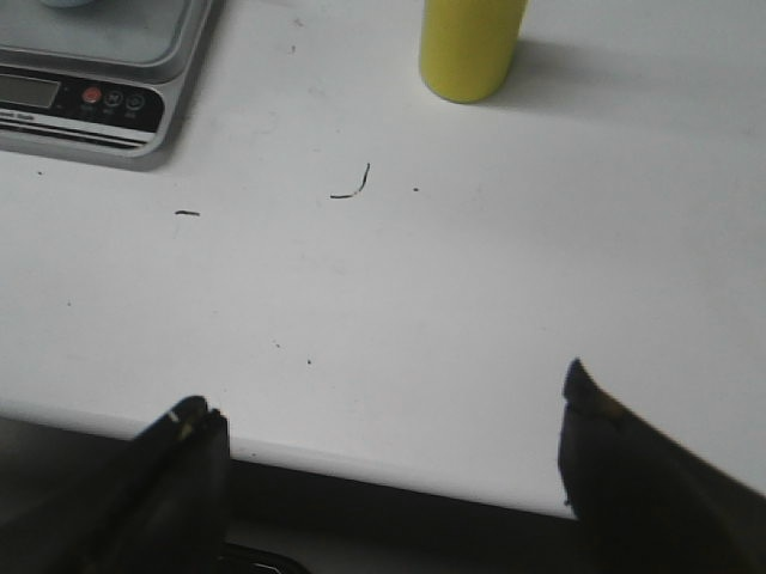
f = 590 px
To be level with the scale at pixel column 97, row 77, the gripper must still advance 12.3 inches.
The remaining forward travel before the fingers are even with the bottle at pixel column 469, row 36 is 11.1 inches.
The side-to-side move that centers the gripper on the bottle at pixel column 469, row 36 is 1.9 inches to the right.
